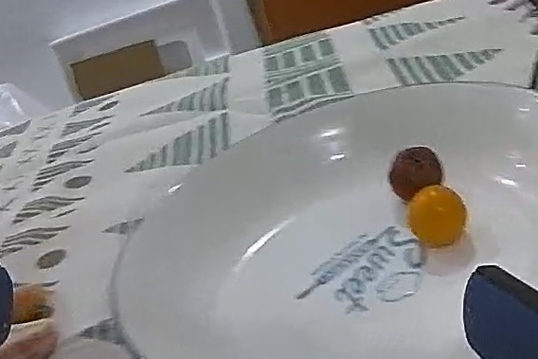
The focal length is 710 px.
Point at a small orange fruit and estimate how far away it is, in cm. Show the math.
Location: (438, 216)
Edge pixels: (416, 237), (458, 195)
Apparent size = √((458 - 416)² + (237 - 195)²) = 59 px
Physical size ≈ 2.4 cm
Distance from the camera = focal length · physical size / apparent size = 710 · 2.4 / 59 = 28.9 cm
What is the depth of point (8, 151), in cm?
58.3
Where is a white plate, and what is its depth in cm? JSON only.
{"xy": [279, 284], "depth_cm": 29.4}
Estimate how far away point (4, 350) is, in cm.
29.0
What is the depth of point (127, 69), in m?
1.833
